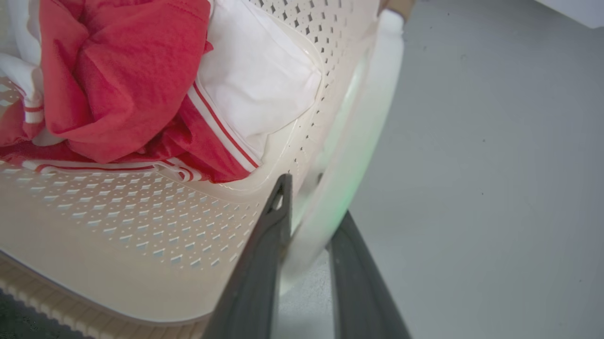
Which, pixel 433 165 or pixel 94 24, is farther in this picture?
pixel 433 165

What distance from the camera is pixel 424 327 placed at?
0.857 feet

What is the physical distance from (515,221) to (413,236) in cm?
11.4

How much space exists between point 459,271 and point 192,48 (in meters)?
0.360

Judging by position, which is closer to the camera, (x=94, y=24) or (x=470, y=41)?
(x=94, y=24)

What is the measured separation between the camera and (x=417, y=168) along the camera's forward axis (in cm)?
25.7

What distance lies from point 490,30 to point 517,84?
0.064 meters

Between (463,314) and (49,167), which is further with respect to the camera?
(463,314)

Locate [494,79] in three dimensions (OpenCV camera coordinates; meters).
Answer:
(0.207, -0.094, 0.241)

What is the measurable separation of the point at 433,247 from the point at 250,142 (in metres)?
0.235

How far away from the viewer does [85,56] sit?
0.531ft

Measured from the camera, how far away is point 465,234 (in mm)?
256

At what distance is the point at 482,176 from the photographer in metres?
0.250

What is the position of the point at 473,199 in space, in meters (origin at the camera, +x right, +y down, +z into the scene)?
(0.191, 0.035, 0.253)

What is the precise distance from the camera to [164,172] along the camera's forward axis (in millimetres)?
244

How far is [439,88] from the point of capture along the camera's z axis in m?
0.247

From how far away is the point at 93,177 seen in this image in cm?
20.4

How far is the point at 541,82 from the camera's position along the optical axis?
9.26 inches

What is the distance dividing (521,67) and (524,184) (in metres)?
0.126

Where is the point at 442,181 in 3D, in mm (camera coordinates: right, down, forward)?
(158, 14, 255)

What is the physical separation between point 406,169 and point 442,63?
118mm
